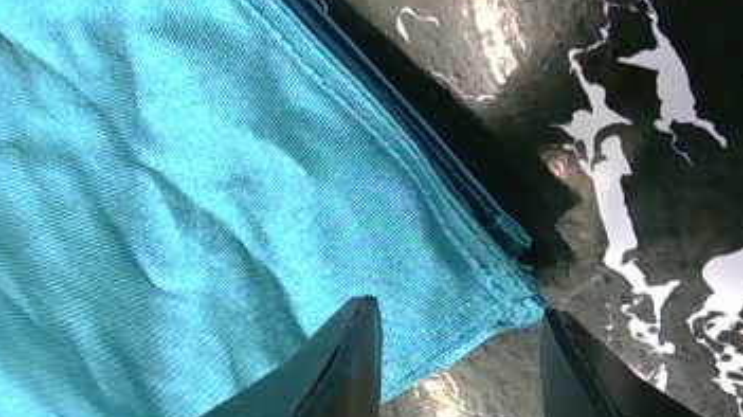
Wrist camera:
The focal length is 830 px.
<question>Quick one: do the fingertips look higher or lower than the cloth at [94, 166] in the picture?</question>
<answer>Lower</answer>
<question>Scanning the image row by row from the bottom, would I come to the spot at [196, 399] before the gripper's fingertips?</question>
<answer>Yes</answer>
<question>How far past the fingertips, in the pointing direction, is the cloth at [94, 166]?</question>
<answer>5.5 cm</answer>
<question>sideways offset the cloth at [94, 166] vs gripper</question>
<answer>Left 8.6 cm</answer>
